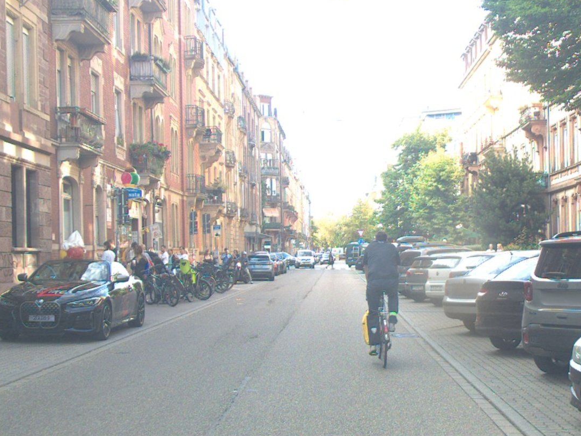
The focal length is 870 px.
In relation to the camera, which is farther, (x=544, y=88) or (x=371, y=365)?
(x=544, y=88)

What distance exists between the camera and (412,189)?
72897mm

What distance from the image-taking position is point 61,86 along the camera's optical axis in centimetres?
2720

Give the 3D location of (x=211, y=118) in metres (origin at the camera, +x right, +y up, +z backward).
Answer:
(-5.17, 6.25, -58.19)

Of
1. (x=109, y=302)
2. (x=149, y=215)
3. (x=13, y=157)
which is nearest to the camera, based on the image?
(x=109, y=302)

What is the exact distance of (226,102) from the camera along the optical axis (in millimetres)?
65990

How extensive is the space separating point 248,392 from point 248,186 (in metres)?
70.2

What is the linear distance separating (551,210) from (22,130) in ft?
100

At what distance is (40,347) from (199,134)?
3554 cm

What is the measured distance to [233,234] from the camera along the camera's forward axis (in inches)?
2669

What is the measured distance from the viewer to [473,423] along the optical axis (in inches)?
306

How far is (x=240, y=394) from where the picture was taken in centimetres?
959

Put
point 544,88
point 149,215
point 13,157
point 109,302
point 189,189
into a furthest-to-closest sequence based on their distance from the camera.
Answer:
point 189,189
point 149,215
point 13,157
point 544,88
point 109,302

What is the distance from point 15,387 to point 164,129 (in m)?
32.5

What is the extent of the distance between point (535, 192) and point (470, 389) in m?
38.6

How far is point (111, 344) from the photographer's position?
48.6 feet

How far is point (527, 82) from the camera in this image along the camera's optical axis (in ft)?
55.4

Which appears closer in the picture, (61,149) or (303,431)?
(303,431)

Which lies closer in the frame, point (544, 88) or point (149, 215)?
point (544, 88)

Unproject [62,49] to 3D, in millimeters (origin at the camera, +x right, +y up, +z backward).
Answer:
(-6811, 4815, -26808)

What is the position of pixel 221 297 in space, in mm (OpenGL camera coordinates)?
(-2425, -2665, -30648)

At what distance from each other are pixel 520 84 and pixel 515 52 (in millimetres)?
1001

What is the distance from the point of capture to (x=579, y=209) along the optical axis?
42.7 m
